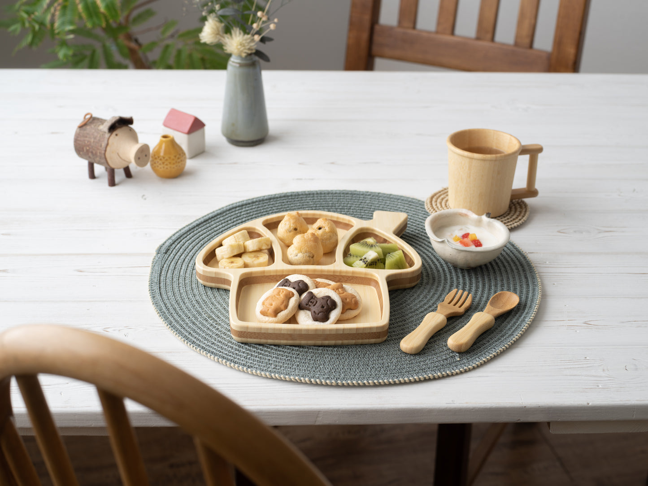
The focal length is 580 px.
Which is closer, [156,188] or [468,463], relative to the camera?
[156,188]

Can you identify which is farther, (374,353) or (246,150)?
(246,150)

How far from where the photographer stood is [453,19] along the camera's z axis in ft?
5.80

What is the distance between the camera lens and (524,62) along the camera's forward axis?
5.72 feet

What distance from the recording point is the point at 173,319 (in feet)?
2.42

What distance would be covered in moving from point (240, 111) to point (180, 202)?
274mm

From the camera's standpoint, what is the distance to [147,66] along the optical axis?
2.70 metres

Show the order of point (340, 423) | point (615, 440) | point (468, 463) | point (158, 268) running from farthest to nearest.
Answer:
point (615, 440), point (468, 463), point (158, 268), point (340, 423)

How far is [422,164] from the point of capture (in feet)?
3.82

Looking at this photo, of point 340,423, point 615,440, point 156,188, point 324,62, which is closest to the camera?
point 340,423

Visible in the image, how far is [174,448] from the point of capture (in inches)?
62.5

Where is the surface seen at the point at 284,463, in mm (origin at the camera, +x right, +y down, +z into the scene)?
(-20, 111, 290)

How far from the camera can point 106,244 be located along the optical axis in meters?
0.90

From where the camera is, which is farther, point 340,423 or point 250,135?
point 250,135

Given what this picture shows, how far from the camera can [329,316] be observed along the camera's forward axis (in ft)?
2.31

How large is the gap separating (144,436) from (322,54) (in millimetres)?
2640

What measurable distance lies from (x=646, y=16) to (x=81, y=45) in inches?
108

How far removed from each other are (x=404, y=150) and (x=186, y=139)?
0.45m

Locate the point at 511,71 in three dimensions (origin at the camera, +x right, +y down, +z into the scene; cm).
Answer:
(57, -52, 175)

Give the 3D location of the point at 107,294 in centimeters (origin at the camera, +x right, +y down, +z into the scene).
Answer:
(-29, 7, 79)

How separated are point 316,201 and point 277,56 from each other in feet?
9.05

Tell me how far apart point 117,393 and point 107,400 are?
0.03m

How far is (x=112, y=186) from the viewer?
1.07m
